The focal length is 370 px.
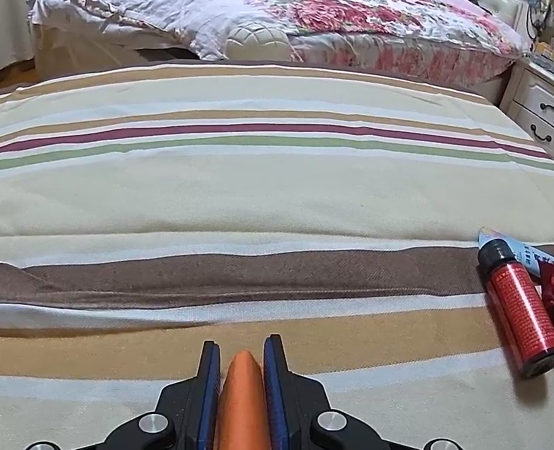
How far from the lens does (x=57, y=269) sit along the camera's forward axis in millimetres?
144

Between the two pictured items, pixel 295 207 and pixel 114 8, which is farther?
pixel 114 8

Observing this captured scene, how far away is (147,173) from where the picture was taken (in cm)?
20.1

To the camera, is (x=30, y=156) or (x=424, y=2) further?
(x=424, y=2)

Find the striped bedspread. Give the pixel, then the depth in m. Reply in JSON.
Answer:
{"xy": [175, 193], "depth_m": 0.190}

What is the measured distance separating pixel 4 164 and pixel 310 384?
0.24 m

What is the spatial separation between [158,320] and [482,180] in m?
0.24

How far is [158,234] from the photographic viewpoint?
16.7 centimetres

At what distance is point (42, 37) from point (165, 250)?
191.3 cm

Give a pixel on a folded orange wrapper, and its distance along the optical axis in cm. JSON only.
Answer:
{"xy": [248, 434], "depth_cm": 8.1}

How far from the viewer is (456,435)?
11.2cm

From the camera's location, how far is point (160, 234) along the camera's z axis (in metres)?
0.17

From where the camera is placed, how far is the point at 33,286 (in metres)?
0.14

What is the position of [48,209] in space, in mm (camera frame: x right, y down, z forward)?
(-122, -11, 171)

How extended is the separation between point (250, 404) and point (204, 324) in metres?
0.05

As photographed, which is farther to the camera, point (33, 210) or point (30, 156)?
point (30, 156)

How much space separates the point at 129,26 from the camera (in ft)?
2.01

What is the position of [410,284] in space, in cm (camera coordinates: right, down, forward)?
(6.3, 2.7, 16.4)

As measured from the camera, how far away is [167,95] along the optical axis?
0.28 metres

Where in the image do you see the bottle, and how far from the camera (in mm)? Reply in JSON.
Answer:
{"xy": [518, 308], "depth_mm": 140}
